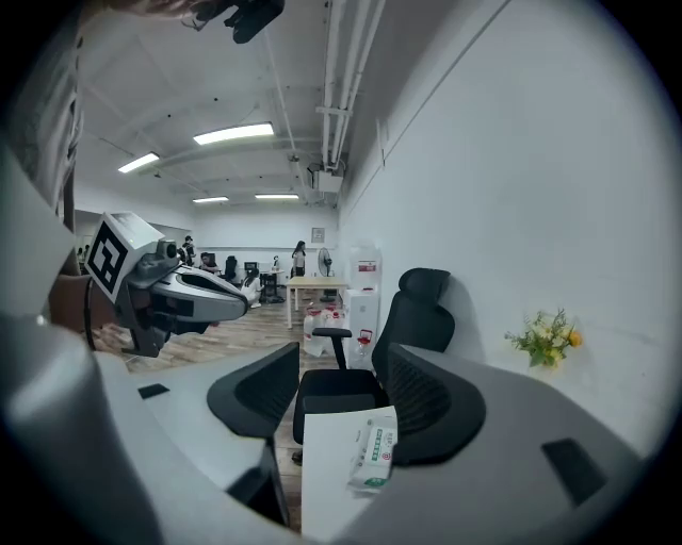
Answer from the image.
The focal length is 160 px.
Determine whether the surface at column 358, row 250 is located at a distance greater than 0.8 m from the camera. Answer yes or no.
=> yes
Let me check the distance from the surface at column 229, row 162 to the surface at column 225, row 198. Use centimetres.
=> 150.8
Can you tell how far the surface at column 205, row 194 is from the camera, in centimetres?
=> 393.2
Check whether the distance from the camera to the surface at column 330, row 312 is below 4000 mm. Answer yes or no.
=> yes
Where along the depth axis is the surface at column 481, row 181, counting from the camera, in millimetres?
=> 437
